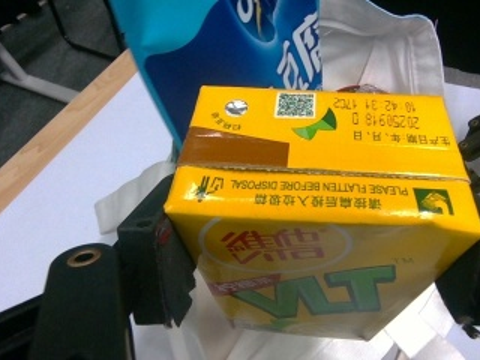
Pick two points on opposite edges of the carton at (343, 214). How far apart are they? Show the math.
True size: about 5.9 cm
Edges: (165, 207), (478, 221)
Size in pixels = sqrt((478 - 165)^2 + (221 - 207)^2) = 313 px
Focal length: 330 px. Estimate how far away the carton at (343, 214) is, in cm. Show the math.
Distance from the camera = focal length * true size / size in pixels = 330 * 5.9 / 313 = 6.2 cm
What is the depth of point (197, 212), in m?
0.061
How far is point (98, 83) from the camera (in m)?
0.472
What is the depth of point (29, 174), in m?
0.382
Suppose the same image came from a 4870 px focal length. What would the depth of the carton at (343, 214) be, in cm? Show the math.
Distance from the camera = focal length * true size / size in pixels = 4870 * 5.9 / 313 = 91.8 cm
